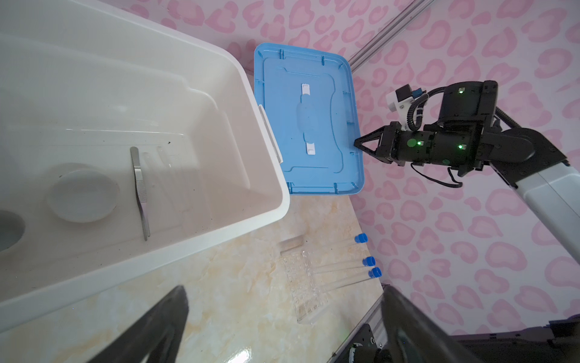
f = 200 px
Work out how far left or right the small white round dish at (81, 198) is from the claw. Give it in metres. Answer in JSON. Positive means right.
Answer:
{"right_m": -0.242}
Work out how far left or right the tweezers at (140, 184) is from the claw. Give it in metres. Answer in JSON. Positive means right.
Answer:
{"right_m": -0.213}
If we only count the gripper's forward direction, how far is the small white round dish at (81, 198) from the fingertips (metres)? Answer in JSON.
Answer:
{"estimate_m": 0.154}
How far forward until the jaws are level with the tweezers at (140, 184) (metres)? Answer in JSON.
Answer:
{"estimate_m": 0.214}
